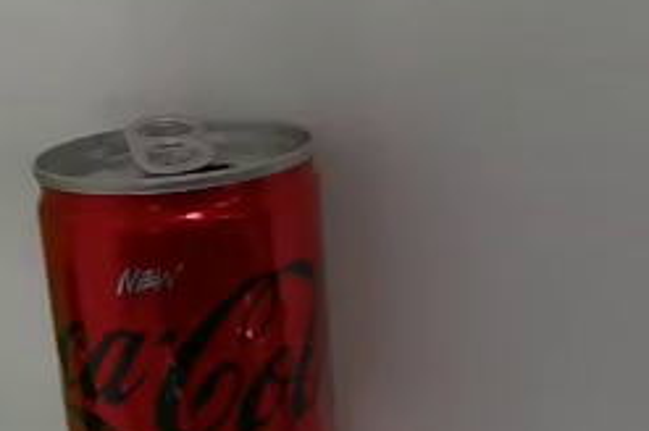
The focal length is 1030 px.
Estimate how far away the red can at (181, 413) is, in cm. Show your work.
Real span ≈ 4.8 cm
Endpoints: (68, 425), (330, 399)
Span in the image = √((330 - 68)² + (425 - 399)²) = 263 px
Distance from the camera = focal length × real span / span in the image = 1030 × 4.8 / 263 = 18.8 cm
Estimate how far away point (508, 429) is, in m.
0.207
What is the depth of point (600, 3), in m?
0.180
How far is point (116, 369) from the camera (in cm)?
17.6
